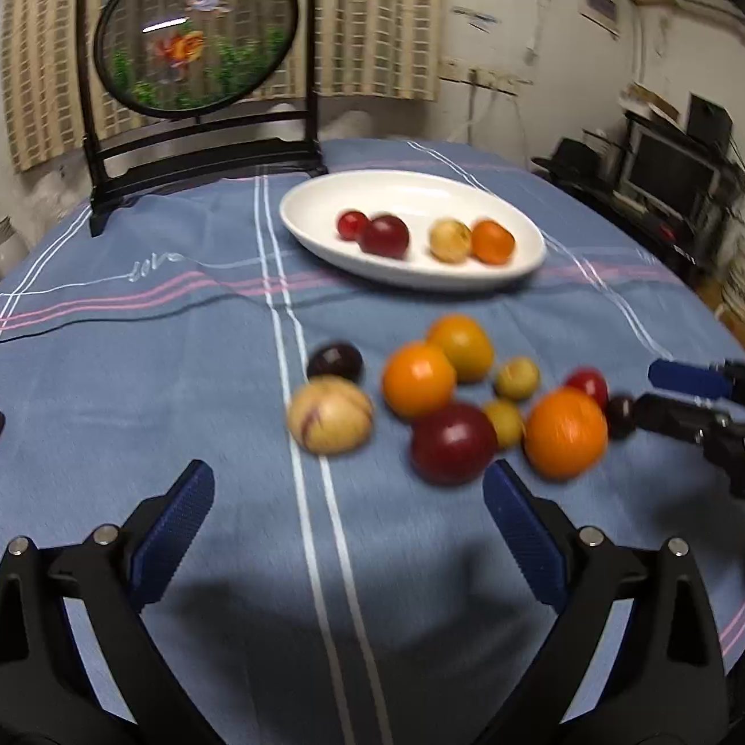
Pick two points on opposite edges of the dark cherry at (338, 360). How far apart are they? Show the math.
Physical span ≈ 2.8 cm
Endpoints: (310, 358), (362, 363)
Span in pixels = √((362 - 310)² + (363 - 358)²) = 52 px
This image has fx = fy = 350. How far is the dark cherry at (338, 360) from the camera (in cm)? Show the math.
Depth = focal length · physical span / span in pixels = 350 · 2.8 / 52 = 18.8 cm
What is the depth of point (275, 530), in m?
0.138
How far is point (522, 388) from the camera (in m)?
0.180
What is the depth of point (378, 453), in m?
0.168
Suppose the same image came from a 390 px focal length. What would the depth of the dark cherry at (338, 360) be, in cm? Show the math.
Depth = focal length · physical span / span in pixels = 390 · 2.8 / 52 = 21.0 cm
